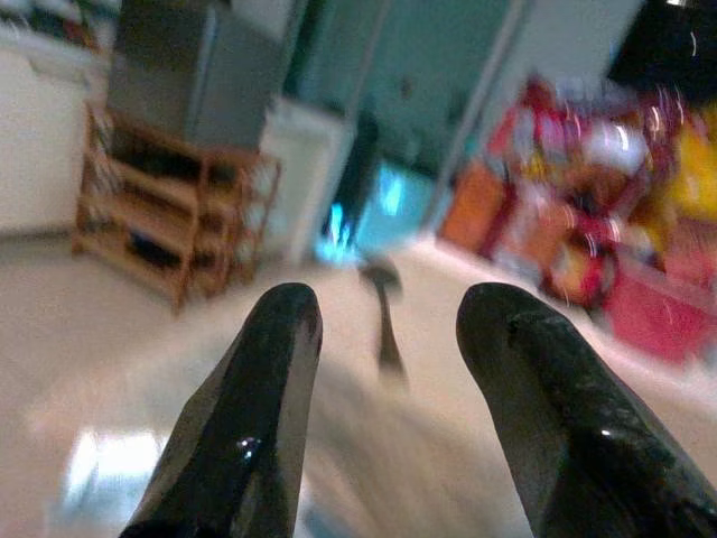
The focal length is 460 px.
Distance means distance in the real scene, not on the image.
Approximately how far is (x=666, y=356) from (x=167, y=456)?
20.83 inches

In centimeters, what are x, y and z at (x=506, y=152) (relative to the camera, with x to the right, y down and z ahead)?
(21.4, -15.8, 65.3)

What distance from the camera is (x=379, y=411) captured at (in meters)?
0.251

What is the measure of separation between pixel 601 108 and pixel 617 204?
0.124 m

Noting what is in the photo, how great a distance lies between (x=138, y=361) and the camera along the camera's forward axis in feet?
0.933

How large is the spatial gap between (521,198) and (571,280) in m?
0.127

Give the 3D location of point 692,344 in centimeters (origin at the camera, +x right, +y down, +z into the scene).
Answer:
(33.5, 8.3, 45.2)

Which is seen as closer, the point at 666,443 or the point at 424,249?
the point at 666,443

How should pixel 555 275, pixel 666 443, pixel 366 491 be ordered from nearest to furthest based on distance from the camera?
pixel 666 443
pixel 366 491
pixel 555 275

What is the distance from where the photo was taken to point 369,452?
257 mm

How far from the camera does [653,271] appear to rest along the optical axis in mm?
480

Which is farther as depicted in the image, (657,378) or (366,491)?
(657,378)

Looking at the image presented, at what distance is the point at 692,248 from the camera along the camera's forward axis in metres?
0.461

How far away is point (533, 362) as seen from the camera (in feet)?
0.229

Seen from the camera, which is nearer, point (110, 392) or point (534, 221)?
point (110, 392)

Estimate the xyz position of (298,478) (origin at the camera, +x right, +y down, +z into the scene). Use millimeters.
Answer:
(-9, 34, 71)

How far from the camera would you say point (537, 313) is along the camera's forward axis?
79 millimetres

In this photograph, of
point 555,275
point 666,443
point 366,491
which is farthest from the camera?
point 555,275

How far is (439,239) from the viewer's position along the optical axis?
0.661 m

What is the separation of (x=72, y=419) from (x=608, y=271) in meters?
0.538

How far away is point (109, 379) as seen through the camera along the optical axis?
0.286m

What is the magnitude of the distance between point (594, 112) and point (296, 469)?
624mm
